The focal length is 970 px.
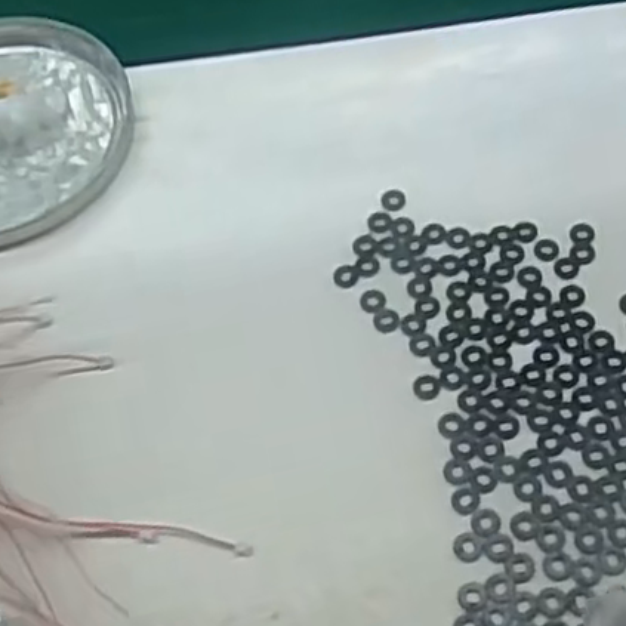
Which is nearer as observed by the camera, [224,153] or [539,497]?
[539,497]

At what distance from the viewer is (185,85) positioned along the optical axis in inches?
18.55

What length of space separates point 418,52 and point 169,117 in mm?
121

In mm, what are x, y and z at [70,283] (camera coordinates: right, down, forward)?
(-102, -13, 431)

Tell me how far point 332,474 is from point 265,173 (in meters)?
0.147

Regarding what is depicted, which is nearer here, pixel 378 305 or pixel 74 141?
pixel 378 305

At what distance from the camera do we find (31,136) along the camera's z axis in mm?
473

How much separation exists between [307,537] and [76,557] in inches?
3.21

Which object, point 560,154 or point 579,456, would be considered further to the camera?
point 560,154

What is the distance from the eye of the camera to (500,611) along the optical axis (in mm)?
331

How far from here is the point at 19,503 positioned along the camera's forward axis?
36.6 centimetres

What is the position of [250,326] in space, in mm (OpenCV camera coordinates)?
(-25, 5, 409)

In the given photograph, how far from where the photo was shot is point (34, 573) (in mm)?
354

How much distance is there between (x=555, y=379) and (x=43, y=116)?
26.9 cm

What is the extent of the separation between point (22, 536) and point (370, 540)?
123 mm

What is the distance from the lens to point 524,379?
0.376 m

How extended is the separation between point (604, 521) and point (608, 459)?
0.97 inches

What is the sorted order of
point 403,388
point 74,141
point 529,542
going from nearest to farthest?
1. point 529,542
2. point 403,388
3. point 74,141

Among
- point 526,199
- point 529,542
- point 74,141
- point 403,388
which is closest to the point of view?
point 529,542

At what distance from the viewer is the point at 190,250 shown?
43.2 cm

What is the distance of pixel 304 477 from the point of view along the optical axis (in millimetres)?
369

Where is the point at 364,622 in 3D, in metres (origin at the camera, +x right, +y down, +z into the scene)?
(0.018, 0.108, 0.338)

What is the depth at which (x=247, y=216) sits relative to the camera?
435mm
